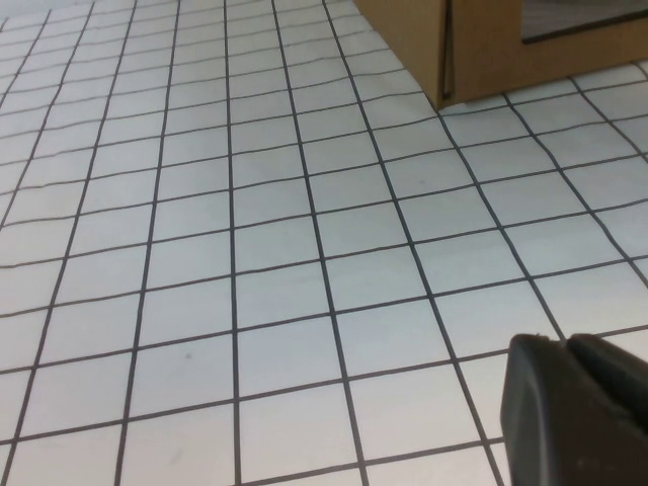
What's the spatial distance between the spot at (x=19, y=306) and the spot at (x=172, y=38)? Answer in mm. Format: JSON

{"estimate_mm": 333}

Which is farther from the spot the photo was taken from, the spot at (x=19, y=433) or the spot at (x=62, y=145)? Format: JSON

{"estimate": "spot at (x=62, y=145)"}

Which one is more in the foreground, the spot at (x=172, y=38) or the spot at (x=19, y=306)? Format: JSON

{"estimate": "spot at (x=19, y=306)"}

Give me the range from the camera to the spot at (x=352, y=134). Answer in mm. Format: JSON

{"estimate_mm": 411}

How far is the spot at (x=140, y=18) from where the picture was taken? Answer in mm. Format: JSON

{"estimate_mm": 617}

